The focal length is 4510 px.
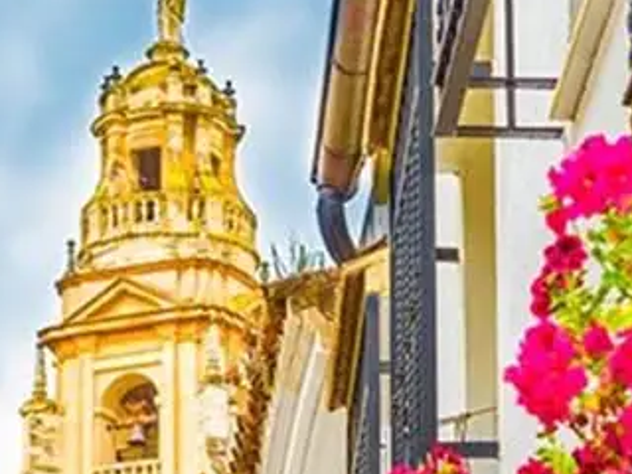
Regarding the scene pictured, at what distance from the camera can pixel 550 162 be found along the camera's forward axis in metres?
13.3

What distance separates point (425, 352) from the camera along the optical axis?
564 inches

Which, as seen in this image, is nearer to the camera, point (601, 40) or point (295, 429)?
point (601, 40)

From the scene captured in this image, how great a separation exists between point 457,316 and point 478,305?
23 centimetres

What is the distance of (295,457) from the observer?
78.0ft

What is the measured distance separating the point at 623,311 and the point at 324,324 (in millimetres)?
14989

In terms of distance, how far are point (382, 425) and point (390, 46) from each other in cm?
176

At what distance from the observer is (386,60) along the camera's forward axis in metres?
17.7

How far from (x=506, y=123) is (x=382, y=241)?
5.83 m

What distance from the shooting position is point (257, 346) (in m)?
24.6

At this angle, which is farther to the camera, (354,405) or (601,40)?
(354,405)

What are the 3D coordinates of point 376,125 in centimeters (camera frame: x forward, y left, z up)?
(1859, -25, 46)

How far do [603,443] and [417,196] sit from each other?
26.0ft

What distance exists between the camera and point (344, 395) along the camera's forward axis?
2126 cm

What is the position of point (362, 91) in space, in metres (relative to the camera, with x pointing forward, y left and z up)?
(18.83, -0.19, 0.61)

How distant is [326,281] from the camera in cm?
2174

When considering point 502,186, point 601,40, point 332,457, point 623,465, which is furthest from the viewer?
point 332,457

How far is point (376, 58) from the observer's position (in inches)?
706

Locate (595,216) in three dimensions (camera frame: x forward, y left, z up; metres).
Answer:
(6.77, -0.42, 0.03)

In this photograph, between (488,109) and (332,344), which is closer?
(488,109)

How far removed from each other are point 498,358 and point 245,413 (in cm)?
1013

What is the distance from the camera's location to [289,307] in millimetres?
22365

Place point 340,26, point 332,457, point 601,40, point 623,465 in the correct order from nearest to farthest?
point 623,465
point 601,40
point 340,26
point 332,457
